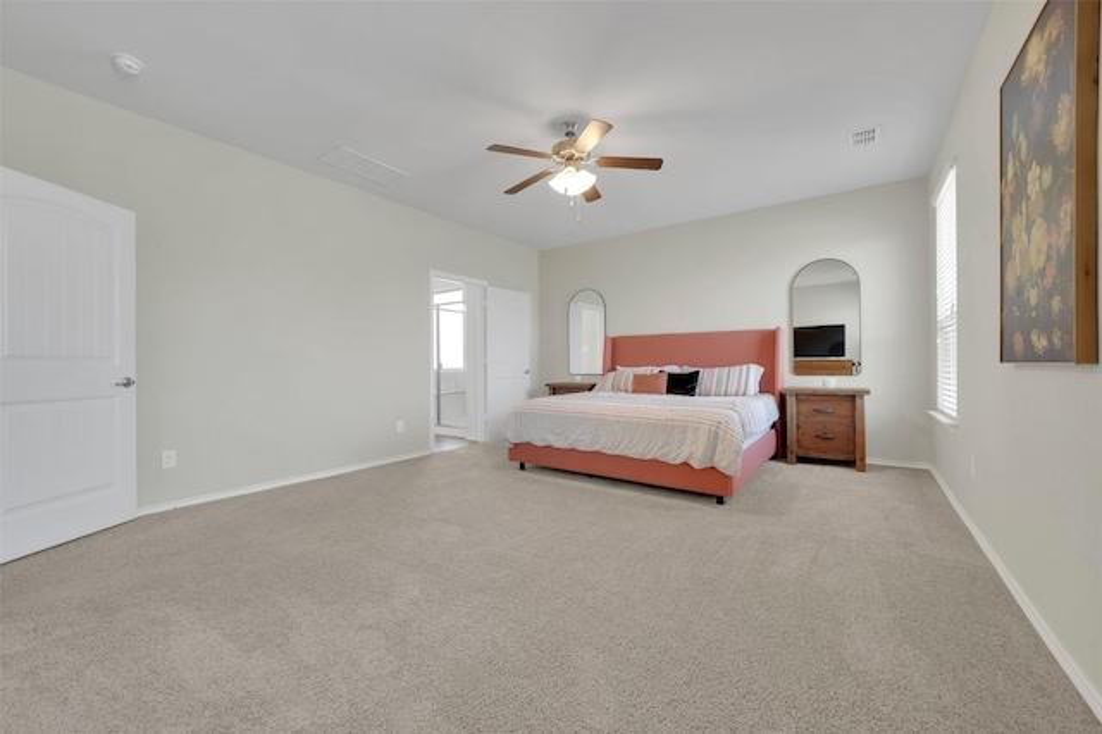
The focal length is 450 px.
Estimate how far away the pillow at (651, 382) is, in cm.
486.3
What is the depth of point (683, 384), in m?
4.797
